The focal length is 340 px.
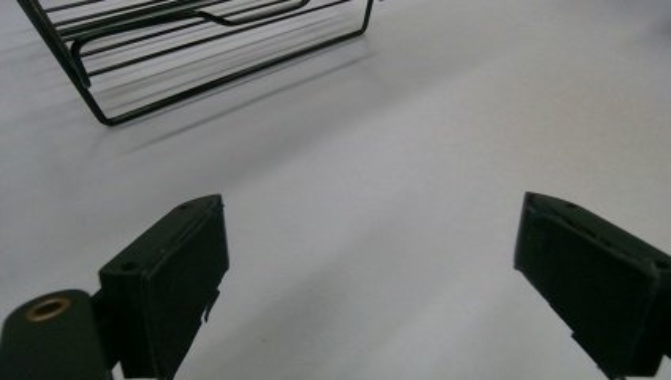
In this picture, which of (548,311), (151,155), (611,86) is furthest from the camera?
(611,86)

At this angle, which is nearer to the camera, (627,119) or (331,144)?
(331,144)

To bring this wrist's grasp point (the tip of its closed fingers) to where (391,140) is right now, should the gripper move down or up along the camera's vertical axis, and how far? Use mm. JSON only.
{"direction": "up", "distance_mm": 38}

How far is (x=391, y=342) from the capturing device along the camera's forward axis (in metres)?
0.140

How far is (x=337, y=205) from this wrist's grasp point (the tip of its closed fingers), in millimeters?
64

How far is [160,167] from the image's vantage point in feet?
0.592

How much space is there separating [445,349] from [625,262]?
9.3 centimetres

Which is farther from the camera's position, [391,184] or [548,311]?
[391,184]

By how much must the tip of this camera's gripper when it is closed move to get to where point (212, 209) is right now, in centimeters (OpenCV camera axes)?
(-4.0, -0.3, -2.9)

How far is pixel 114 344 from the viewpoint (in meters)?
0.060

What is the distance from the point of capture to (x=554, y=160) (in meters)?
0.211

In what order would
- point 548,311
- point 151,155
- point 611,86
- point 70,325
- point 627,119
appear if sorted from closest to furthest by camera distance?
point 70,325 → point 548,311 → point 151,155 → point 627,119 → point 611,86

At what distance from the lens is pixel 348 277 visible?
154mm

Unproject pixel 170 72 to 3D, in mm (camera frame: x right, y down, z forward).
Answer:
(-110, -78, 226)

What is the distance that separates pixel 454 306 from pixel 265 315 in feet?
0.270

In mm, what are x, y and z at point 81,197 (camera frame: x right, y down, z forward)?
(-124, 3, 166)

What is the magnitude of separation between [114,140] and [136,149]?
15 millimetres

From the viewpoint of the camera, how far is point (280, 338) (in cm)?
13.7

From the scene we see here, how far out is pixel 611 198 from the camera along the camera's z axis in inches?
7.79

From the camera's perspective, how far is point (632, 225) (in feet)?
0.615

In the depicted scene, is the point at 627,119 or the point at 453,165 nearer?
the point at 453,165

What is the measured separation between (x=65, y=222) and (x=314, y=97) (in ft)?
0.493

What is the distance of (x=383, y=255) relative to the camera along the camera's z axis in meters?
0.162

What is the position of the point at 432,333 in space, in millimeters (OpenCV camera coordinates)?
(41, 60, 143)

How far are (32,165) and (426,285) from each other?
204mm

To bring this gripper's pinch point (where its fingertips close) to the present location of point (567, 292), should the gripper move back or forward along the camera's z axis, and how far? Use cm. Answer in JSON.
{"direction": "back", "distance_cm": 3.7}

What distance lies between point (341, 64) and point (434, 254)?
155 mm
